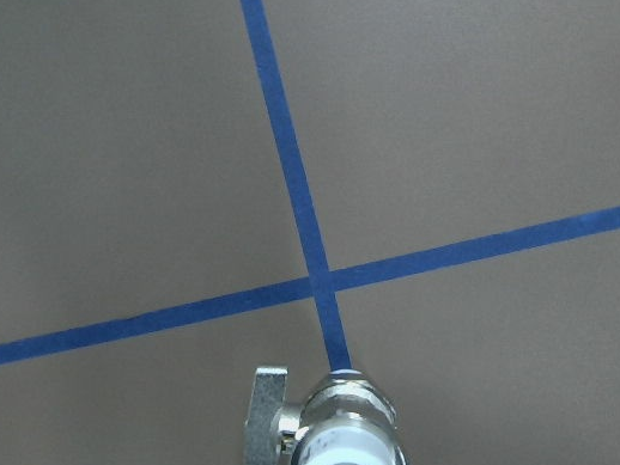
point 391,59 depth (from camera) - 0.259 m
point 350,457 depth (from camera) - 0.174 m
point 376,399 depth (from camera) - 0.230 m
point 48,445 depth (from camera) - 0.277 m
point 214,285 depth (from camera) - 0.268 m
